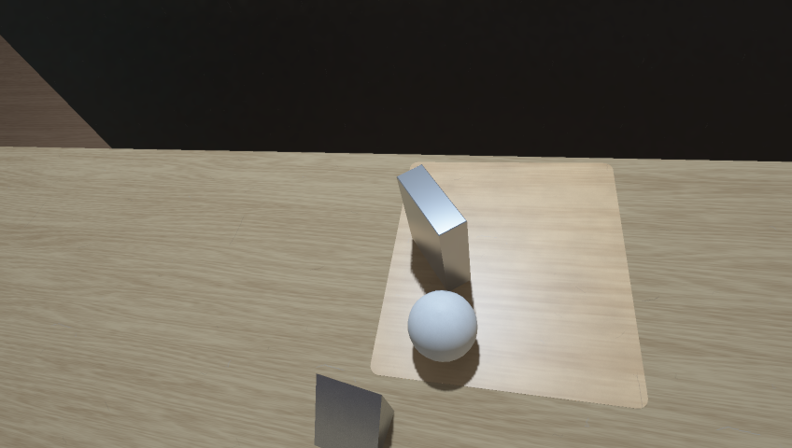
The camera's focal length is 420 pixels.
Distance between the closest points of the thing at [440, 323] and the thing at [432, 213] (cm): 1.8
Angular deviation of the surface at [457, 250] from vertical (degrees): 0
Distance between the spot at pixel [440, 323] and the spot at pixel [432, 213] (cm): 9.9
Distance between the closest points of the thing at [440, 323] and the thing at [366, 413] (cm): 5.3
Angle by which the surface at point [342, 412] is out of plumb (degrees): 40
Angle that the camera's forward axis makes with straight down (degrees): 37
